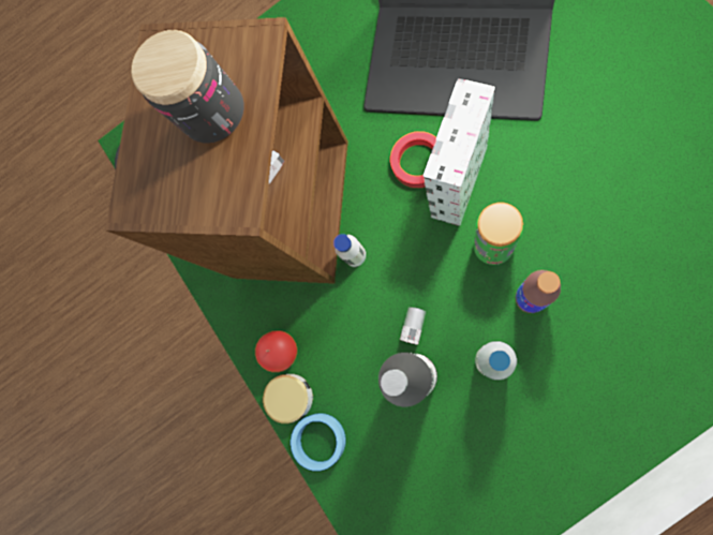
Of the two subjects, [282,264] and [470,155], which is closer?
[470,155]

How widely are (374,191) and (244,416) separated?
4.167 feet

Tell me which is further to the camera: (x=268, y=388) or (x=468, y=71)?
(x=468, y=71)

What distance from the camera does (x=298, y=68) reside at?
0.717m

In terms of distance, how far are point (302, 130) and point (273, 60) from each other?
0.564ft

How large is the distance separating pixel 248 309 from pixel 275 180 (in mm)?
287

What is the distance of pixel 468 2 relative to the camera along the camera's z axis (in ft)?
3.090

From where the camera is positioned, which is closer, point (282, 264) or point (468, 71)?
point (282, 264)

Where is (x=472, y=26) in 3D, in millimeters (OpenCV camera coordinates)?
(232, -481, 941)

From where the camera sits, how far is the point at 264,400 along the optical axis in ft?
2.820

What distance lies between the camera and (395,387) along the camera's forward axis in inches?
21.80

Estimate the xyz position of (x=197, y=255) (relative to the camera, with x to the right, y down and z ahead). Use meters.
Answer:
(-0.244, -0.018, 0.742)

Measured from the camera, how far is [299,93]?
787 millimetres

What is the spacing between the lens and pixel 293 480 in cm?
176.4

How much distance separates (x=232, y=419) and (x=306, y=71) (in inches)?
59.28

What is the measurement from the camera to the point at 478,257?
853 mm

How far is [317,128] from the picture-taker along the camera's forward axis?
78.0 centimetres
